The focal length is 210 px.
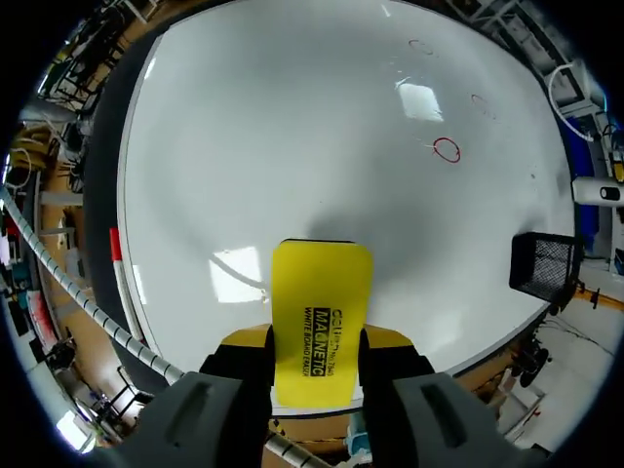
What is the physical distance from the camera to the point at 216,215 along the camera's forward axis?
0.157 meters

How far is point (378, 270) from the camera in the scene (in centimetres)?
16.6

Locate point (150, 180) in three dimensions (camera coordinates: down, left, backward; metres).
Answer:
(-0.058, 0.167, -0.150)

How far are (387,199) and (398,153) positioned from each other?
44 millimetres

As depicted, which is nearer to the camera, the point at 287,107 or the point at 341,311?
the point at 341,311

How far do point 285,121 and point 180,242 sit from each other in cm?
14.1

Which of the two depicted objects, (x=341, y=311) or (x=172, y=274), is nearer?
(x=341, y=311)

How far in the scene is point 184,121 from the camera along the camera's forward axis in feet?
0.481

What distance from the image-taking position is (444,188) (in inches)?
6.42

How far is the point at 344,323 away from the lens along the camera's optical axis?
88 millimetres

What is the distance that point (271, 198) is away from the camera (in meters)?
0.158

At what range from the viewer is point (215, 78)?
144 mm

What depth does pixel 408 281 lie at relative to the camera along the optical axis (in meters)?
0.168

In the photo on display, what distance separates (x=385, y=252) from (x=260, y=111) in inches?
6.42

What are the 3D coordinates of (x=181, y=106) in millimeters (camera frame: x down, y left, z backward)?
(-137, 140, -145)

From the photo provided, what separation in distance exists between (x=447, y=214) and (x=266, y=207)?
0.534 feet

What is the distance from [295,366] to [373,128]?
184 millimetres

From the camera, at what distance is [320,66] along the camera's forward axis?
149 millimetres

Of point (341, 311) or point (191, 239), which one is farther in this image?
point (191, 239)

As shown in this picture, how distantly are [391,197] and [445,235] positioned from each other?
6.6 centimetres

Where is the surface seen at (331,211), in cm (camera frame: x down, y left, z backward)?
(-2.2, -1.1, -16.0)
